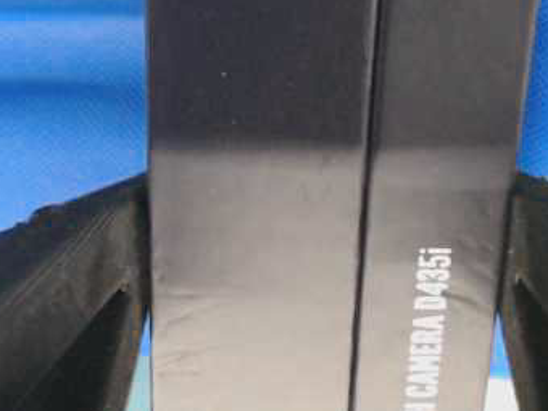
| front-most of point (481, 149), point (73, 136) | point (481, 149) |
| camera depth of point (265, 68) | 5.4 in |
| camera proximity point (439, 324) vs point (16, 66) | point (439, 324) |
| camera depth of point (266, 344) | 6.1 in |
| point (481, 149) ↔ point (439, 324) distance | 1.1 in |
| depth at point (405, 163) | 5.6 in |
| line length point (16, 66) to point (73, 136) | 0.8 in |
